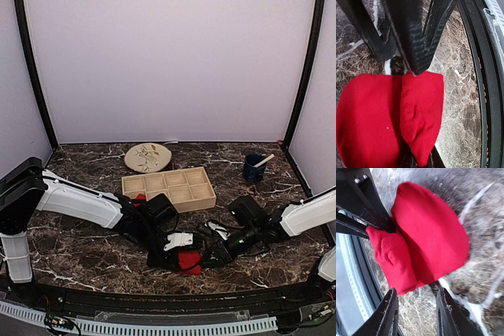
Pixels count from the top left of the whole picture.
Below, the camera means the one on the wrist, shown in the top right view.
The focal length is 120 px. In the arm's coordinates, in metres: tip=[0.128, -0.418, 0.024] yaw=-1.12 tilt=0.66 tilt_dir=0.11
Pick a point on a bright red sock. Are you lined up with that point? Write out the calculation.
Bright red sock: at (373, 119)
Where the gripper would land if lowered vertically: (417, 142)
Error right in the picture ≈ -0.038 m
Error up in the picture ≈ 0.024 m
Picture right, in the arm's axes = (cos(yaw), sin(yaw)) = (cos(-1.12), sin(-1.12)) = (0.436, -0.900)
Picture up, in the arm's axes = (-sin(yaw), cos(yaw)) = (0.900, 0.436)
Move = error right * picture right + error up * picture up = -0.038 * (0.436, -0.900) + 0.024 * (0.900, 0.436) = (0.005, 0.045) m
New position = tip + move = (0.128, -0.418) + (0.005, 0.045) = (0.133, -0.373) m
Length of the move = sqrt(0.005^2 + 0.045^2) = 0.045 m
Lined up (within 0.02 m)? 0.045 >= 0.02, so no
